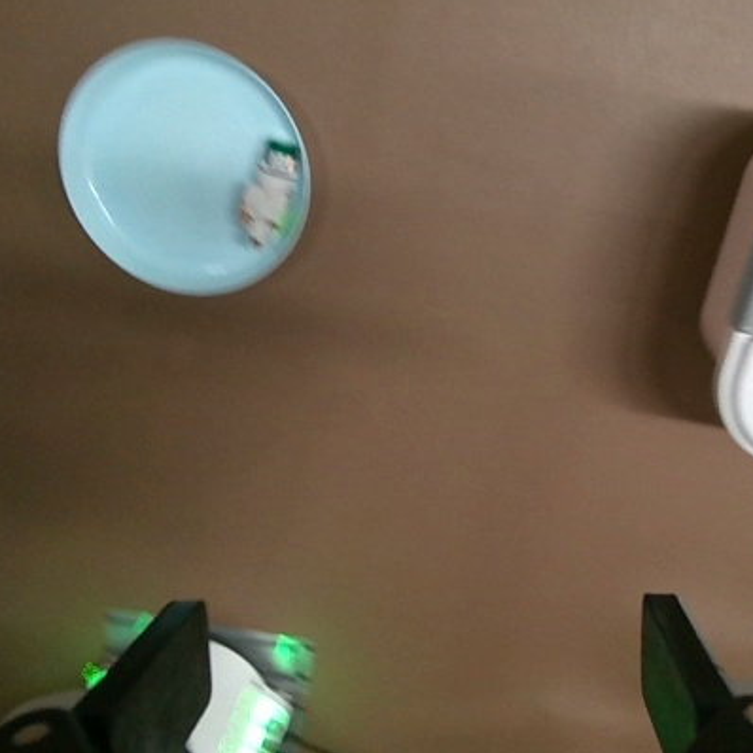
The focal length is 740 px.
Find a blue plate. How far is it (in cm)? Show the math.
Location: (169, 122)
Endpoints: (87, 70), (279, 262)
Apparent span = √((279 − 87)² + (262 − 70)²) = 272 px
True span ≈ 19.1 cm
Distance from the camera = focal length × true span / apparent span = 740 × 19.1 / 272 = 52.0 cm
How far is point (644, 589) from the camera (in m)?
0.69
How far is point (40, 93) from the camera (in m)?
0.54
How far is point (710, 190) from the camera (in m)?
0.57
